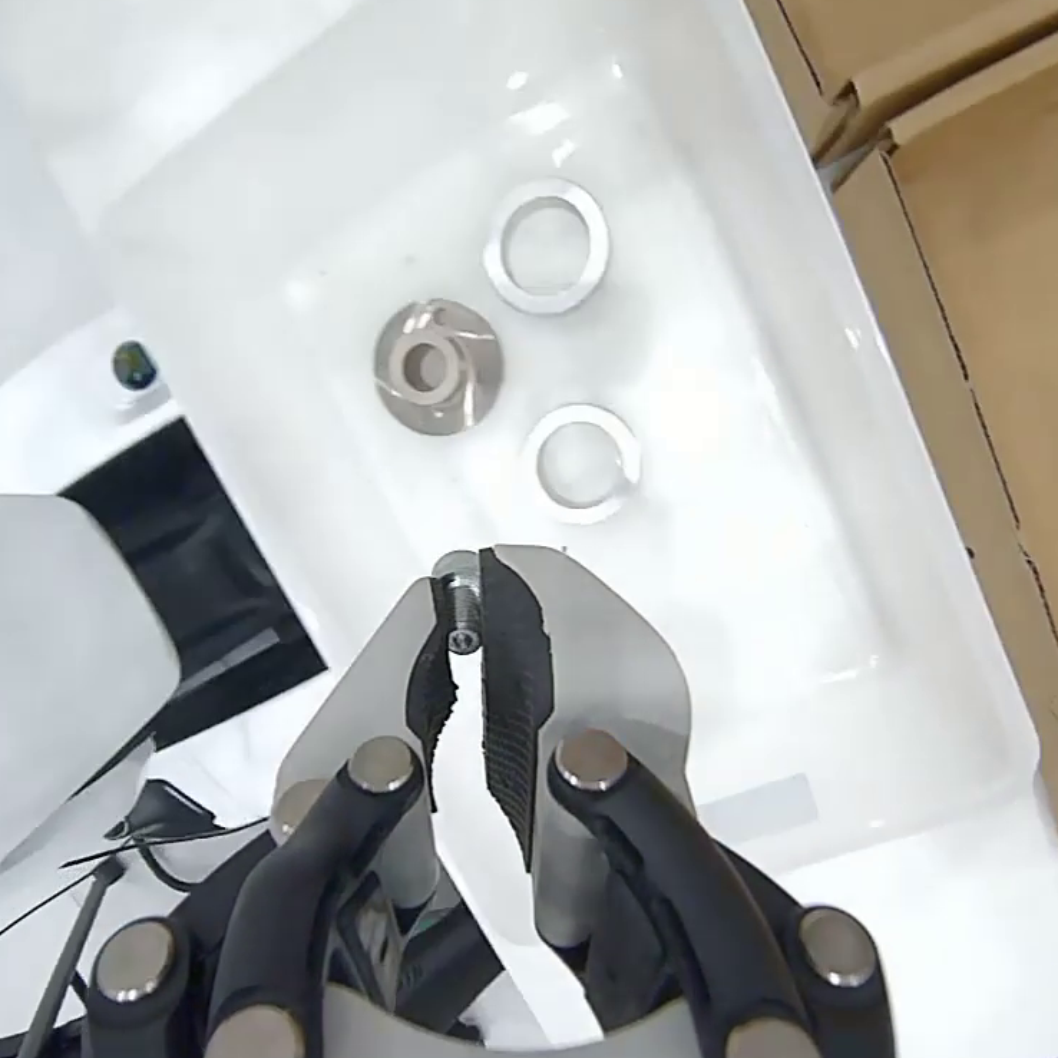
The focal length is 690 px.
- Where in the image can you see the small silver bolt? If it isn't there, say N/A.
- (456, 609)
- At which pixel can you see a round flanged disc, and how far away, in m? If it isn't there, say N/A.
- (440, 370), 0.281 meters
